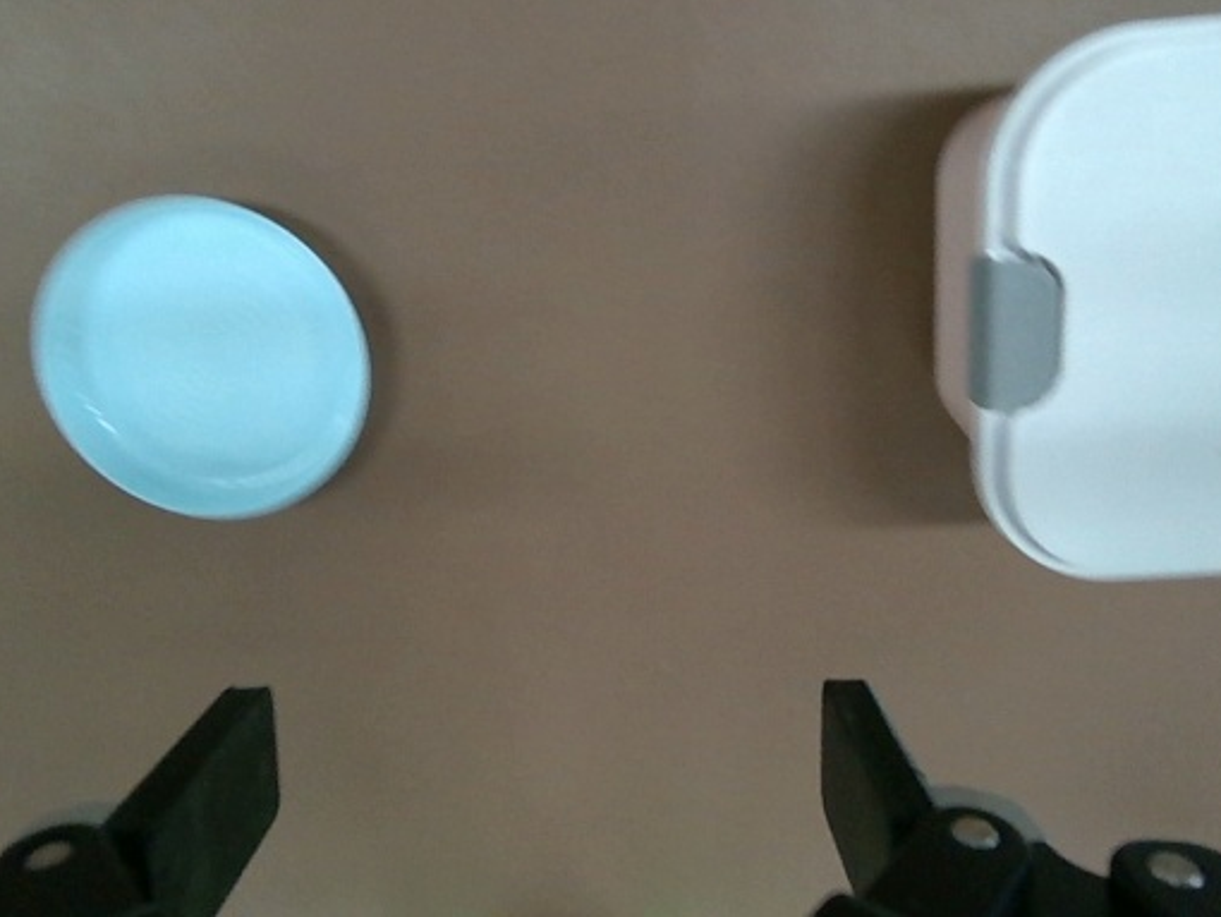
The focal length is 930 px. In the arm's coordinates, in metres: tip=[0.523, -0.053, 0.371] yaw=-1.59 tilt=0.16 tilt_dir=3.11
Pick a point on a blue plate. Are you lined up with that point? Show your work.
Blue plate: pixel (202, 357)
Spot straight below the gripper: (595, 301)
Offset right in the picture: about -0.228 m
Offset up in the picture: about -0.028 m
Picture right, in the arm's axes = (cos(yaw), sin(yaw)) = (cos(-1.59), sin(-1.59)) = (-0.019, -1.000)
Picture up, in the arm's axes = (-sin(yaw), cos(yaw)) = (1.000, -0.019)
Move = offset right * picture right + offset up * picture up = -0.228 * (-0.019, -1.000) + (-0.028) * (1.000, -0.019) = (-0.024, 0.229) m
Target = tip + move = (0.523, -0.053) + (-0.024, 0.229) = (0.499, 0.176) m
Length of the move = sqrt((-0.024)^2 + 0.229^2) = 0.230 m
Lined up (within 0.02 m)? 0.230 >= 0.02, so no
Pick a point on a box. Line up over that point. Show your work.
Box: pixel (1167, 307)
Spot straight below the gripper: (595, 301)
Offset right in the picture: about 0.240 m
Offset up in the picture: about 0.022 m
Picture right, in the arm's axes = (cos(yaw), sin(yaw)) = (cos(-1.59), sin(-1.59)) = (-0.019, -1.000)
Picture up, in the arm's axes = (-sin(yaw), cos(yaw)) = (1.000, -0.019)
Move = offset right * picture right + offset up * picture up = 0.240 * (-0.019, -1.000) + 0.022 * (1.000, -0.019) = (0.017, -0.240) m
Target = tip + move = (0.523, -0.053) + (0.017, -0.240) = (0.540, -0.293) m
Length of the move = sqrt(0.017^2 + (-0.240)^2) = 0.241 m
Lined up to begin with (within 0.02 m)? 0.241 >= 0.02, so no
